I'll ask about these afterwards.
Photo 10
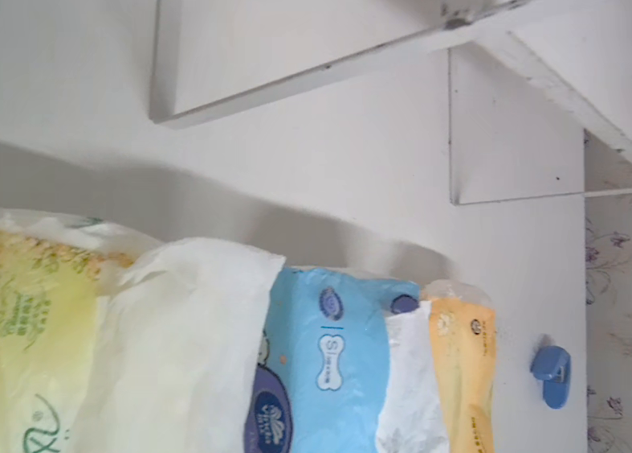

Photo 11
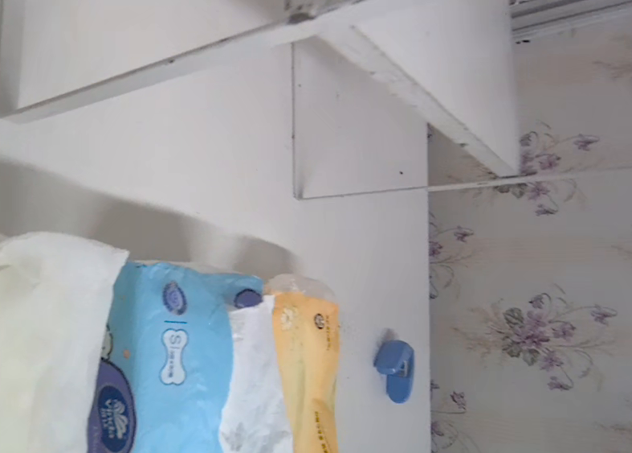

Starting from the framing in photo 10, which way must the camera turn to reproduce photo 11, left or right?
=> right
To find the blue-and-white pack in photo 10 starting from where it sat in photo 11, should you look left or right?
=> right
